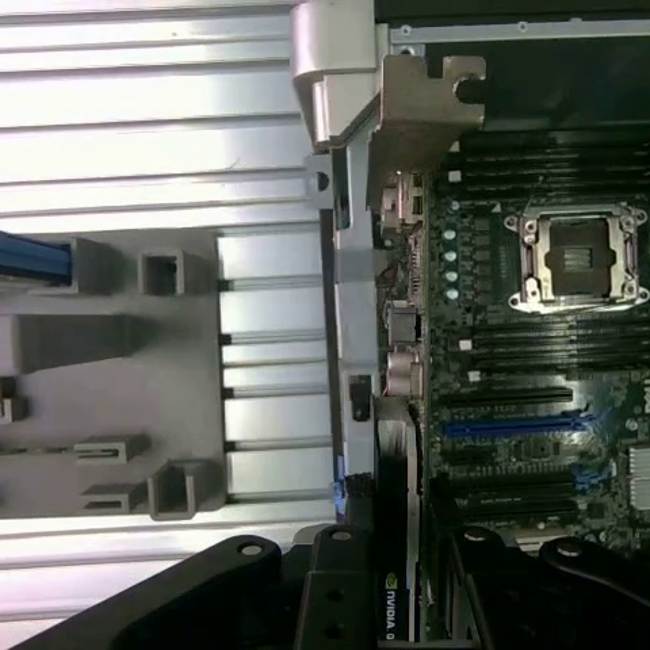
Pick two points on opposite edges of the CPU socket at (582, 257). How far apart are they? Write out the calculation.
Real size ≈ 8.2 cm
Opposite edges: (520, 260), (637, 256)
Size in the image = √((637 − 520)² + (260 − 256)²) = 117 px
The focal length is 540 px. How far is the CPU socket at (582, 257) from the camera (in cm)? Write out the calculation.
Depth = focal length × real size ÷ size in the image = 540 × 8.2 ÷ 117 = 37.8 cm
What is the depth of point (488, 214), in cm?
37.4
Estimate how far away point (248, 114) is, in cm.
38.9
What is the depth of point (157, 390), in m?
0.389
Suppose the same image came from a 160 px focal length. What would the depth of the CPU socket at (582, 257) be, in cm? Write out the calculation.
Depth = focal length × real size ÷ size in the image = 160 × 8.2 ÷ 117 = 11.2 cm
